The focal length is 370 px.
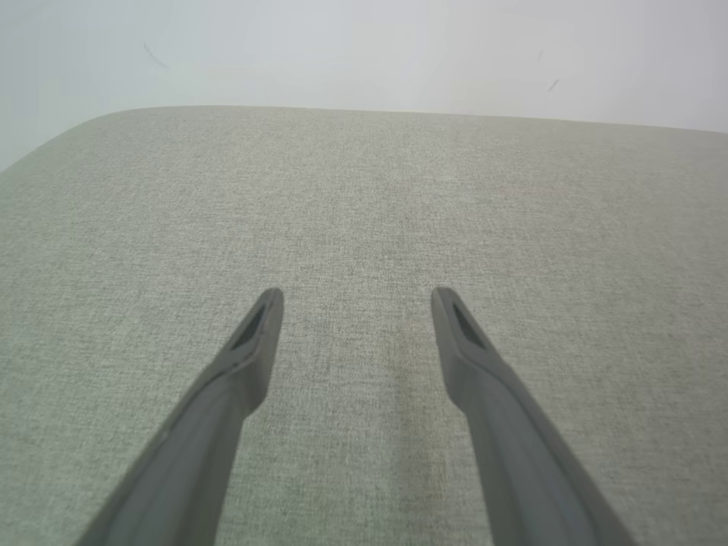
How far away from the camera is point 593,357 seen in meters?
0.17

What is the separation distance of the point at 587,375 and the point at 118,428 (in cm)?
19.4

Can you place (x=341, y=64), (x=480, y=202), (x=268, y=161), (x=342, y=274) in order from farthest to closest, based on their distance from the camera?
1. (x=341, y=64)
2. (x=268, y=161)
3. (x=480, y=202)
4. (x=342, y=274)

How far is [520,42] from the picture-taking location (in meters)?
0.52

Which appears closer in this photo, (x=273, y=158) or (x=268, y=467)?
(x=268, y=467)

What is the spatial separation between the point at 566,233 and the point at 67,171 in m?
0.37

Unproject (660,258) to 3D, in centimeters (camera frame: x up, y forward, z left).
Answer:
(0.8, 21.6, -17.5)

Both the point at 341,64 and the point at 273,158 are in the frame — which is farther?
the point at 341,64

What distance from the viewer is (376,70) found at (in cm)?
55.3

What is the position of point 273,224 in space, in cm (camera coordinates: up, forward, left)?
(2.9, 22.0, 5.4)

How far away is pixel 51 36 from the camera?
532mm

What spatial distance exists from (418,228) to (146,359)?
158 millimetres

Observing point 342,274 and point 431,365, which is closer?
point 431,365

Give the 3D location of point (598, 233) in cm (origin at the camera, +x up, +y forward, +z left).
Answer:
(2.5, 23.1, -14.6)

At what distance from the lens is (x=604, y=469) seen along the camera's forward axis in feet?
0.43

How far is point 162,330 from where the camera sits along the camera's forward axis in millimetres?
165

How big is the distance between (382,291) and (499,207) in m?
0.11

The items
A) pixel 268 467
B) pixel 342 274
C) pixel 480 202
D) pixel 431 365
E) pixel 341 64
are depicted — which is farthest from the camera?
pixel 341 64

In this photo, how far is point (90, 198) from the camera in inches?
9.79

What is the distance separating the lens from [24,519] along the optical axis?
11.5 cm

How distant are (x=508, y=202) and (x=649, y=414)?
150mm

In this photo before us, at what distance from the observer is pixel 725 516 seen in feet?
0.40

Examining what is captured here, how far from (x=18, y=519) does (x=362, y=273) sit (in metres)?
0.17
